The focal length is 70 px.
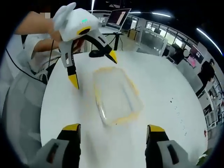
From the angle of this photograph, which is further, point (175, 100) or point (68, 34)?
point (175, 100)

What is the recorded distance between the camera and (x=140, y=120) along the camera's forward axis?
0.726ft

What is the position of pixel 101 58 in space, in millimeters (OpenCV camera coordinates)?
(-67, -197, 430)

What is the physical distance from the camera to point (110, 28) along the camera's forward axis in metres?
0.514

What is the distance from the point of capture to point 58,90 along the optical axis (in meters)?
0.253

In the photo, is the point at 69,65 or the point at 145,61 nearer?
the point at 69,65

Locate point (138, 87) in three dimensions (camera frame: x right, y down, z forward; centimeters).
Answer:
(11.6, -0.7, 31.0)

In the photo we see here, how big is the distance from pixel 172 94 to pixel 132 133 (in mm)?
323

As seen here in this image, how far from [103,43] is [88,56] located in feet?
1.010

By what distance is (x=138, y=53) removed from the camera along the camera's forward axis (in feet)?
1.823

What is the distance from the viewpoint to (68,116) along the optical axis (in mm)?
199

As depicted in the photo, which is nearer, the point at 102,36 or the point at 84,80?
the point at 102,36

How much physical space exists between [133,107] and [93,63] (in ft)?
1.002

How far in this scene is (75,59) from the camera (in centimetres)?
40.4

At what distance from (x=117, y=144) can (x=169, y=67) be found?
0.741 m

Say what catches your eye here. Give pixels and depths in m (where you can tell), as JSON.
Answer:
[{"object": "dark mouse", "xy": [97, 53], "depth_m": 0.423}, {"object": "container", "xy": [117, 96], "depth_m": 0.271}, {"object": "laptop", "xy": [119, 17]}]

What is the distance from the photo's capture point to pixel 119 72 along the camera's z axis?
35.8 centimetres

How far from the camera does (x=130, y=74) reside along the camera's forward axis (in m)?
0.357
